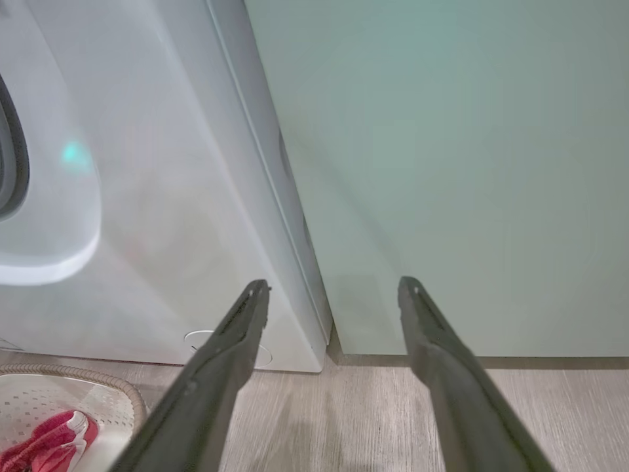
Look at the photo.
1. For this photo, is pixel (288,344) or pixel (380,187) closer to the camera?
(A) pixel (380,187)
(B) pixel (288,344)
A
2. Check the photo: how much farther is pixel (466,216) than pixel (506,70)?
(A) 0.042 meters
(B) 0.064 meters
B
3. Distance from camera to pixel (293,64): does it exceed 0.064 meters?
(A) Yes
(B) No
A
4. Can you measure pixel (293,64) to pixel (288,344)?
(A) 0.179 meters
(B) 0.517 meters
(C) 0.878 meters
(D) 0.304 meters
D
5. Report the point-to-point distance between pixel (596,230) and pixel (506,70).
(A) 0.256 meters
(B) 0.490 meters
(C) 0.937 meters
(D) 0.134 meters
D
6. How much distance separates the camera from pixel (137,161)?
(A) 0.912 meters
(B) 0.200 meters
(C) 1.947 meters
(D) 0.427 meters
B
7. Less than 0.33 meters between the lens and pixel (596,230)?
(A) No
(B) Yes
B
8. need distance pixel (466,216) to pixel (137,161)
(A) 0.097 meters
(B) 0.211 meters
B
